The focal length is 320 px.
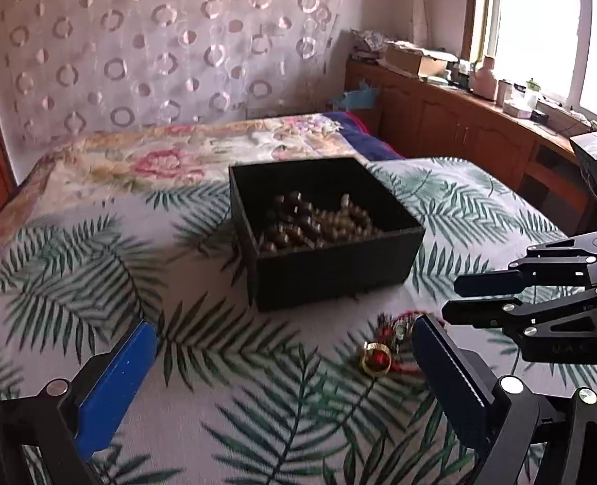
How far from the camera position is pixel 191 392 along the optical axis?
0.560ft

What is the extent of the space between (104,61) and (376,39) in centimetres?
179.3

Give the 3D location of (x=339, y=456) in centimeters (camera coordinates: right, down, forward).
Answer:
(2.4, 12.0, 14.7)

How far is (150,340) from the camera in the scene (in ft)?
0.342

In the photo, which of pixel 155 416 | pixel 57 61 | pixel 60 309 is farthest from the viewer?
pixel 57 61

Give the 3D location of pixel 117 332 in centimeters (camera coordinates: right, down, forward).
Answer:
(-13.0, 6.7, 19.5)

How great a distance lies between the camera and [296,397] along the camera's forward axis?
0.577ft

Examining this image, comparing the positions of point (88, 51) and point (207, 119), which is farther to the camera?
point (207, 119)

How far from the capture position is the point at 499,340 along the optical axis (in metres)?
0.210

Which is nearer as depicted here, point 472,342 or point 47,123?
point 472,342

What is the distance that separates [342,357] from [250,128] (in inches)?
50.34

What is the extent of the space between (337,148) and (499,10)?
60.71 inches

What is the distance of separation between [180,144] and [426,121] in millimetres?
1279

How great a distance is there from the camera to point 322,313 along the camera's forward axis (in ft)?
0.751

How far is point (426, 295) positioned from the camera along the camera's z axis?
0.809ft

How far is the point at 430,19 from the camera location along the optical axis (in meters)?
1.658

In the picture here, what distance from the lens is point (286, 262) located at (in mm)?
197
